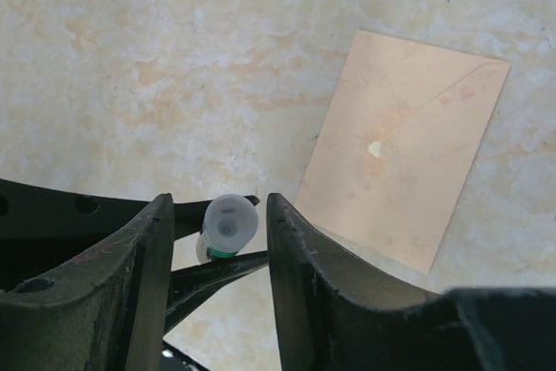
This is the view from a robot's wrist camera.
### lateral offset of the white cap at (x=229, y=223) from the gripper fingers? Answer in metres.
I'd say 0.003 meters right.

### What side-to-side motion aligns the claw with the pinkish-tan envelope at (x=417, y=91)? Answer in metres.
Around 0.145 meters right.

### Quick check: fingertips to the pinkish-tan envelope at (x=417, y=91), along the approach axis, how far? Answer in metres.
About 0.156 meters along the axis.

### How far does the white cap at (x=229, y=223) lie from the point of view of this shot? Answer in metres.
Its depth is about 0.160 meters.

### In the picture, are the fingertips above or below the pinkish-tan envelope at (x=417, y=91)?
In the picture, the fingertips are below the pinkish-tan envelope at (x=417, y=91).

